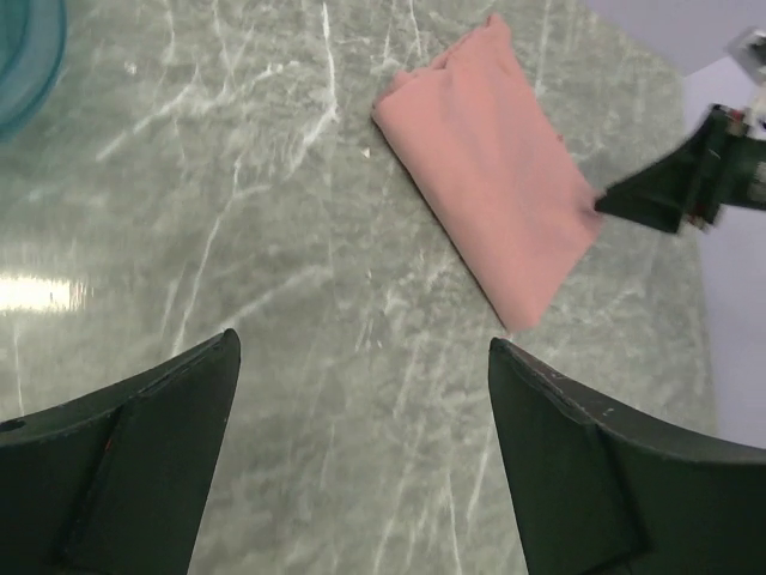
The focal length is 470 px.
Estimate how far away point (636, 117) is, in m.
0.656
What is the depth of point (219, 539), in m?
0.292
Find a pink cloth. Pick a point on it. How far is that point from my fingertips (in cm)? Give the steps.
Where the fingertips would meet: pixel (362, 346), depth ~ 14.9 cm
Pink cloth: pixel (463, 122), depth ~ 41.2 cm
Ahead = object depth - fingertip depth = 41.2 - 14.9 = 26.3 cm
Right of the fingertips ~ 7.9 cm
Down from the fingertips ~ -16.5 cm
Total distance = sqrt(ahead**2 + right**2 + down**2) = sqrt(26.3**2 + 7.9**2 + (-16.5)**2) = 32.0 cm
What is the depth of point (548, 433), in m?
0.096
